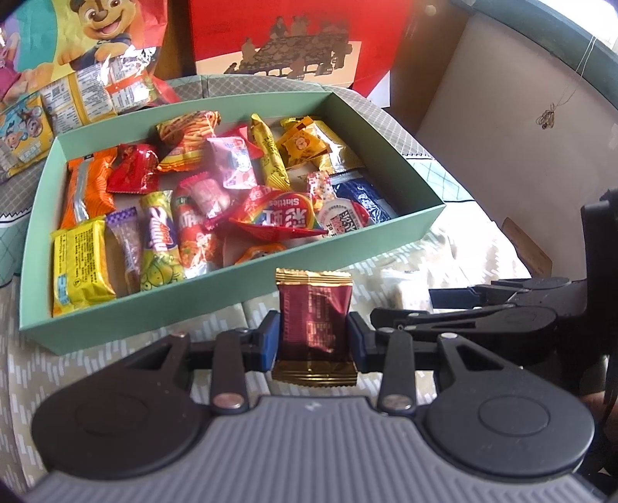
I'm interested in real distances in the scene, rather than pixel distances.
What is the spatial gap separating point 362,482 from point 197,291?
0.16 meters

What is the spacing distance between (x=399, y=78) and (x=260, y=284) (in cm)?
110.6

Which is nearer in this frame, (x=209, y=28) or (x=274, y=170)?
(x=274, y=170)

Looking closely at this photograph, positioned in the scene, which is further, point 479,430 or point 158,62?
point 158,62

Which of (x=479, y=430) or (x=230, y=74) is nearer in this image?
(x=479, y=430)

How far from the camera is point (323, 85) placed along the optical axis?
0.52 m

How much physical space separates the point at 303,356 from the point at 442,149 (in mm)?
1437

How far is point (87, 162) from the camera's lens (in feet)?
0.80

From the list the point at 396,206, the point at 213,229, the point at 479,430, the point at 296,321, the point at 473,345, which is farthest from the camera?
the point at 396,206

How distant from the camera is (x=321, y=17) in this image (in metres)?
0.42

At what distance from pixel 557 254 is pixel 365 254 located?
1.33 meters

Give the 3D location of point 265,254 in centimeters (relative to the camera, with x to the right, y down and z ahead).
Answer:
(-3.9, 0.5, 23.6)

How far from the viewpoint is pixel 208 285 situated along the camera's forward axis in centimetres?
17.8

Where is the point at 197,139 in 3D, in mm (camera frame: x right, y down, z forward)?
(-117, -112, 264)

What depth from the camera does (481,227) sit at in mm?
354

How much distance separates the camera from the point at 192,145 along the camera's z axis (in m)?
0.26

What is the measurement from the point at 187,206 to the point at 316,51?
1.470ft

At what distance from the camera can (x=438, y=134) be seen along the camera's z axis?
1257 millimetres

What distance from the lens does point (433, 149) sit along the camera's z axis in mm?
1323

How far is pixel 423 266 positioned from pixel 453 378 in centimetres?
22.8

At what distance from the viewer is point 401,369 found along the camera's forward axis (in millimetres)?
74

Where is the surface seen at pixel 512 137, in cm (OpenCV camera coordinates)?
(88.1, -48.6, 96.9)

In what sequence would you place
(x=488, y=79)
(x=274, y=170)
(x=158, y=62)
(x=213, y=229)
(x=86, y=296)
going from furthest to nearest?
(x=488, y=79) > (x=158, y=62) > (x=274, y=170) > (x=213, y=229) > (x=86, y=296)
